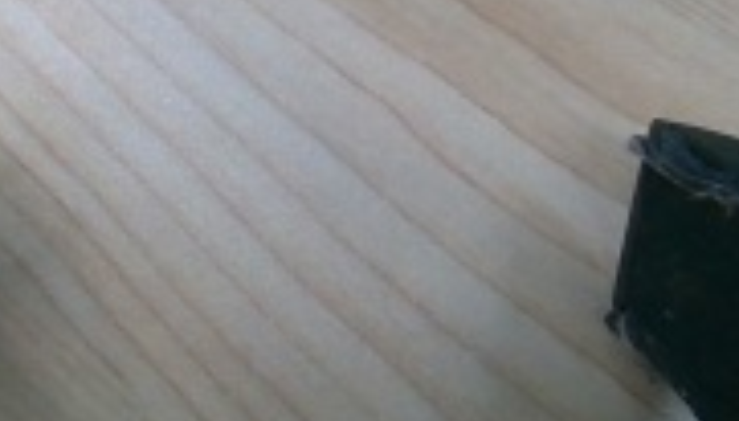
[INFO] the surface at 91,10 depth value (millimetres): 116
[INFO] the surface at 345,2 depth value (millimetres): 123
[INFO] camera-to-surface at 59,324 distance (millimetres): 98
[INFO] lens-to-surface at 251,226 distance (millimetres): 107
